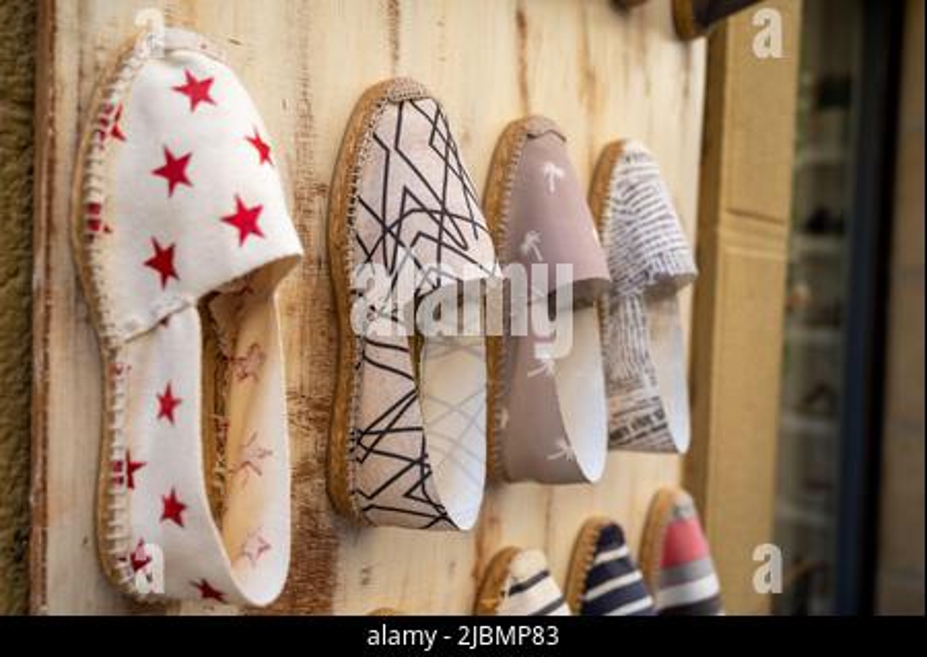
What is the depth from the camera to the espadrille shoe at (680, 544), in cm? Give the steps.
Opposite edges: (660, 488), (699, 614)
Real span across the line of sight ~ 13.9 cm
Span in the image = sqrt((699 - 660)**2 + (614 - 488)**2) = 132 px
Focal length ~ 930 px
Depth = focal length * real span / span in the image = 930 * 13.9 / 132 = 97.9 cm
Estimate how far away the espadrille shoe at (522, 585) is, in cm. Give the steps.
Opposite edges: (473, 609), (571, 609)
Real span across the line of sight ~ 8.3 cm
Span in the image = 571 - 473 = 98 px
Depth = focal length * real span / span in the image = 930 * 8.3 / 98 = 78.8 cm
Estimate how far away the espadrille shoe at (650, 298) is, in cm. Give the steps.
Opposite edges: (636, 141), (660, 452)
Real span across the line of sight ~ 28.4 cm
Span in the image = sqrt((660 - 636)**2 + (452 - 141)**2) = 312 px
Depth = focal length * real span / span in the image = 930 * 28.4 / 312 = 84.7 cm
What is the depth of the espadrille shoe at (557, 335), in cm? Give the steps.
Opposite edges: (544, 116), (551, 483)
Real span across the line of sight ~ 29.5 cm
Span in the image = sqrt((551 - 544)**2 + (483 - 116)**2) = 367 px
Depth = focal length * real span / span in the image = 930 * 29.5 / 367 = 74.8 cm
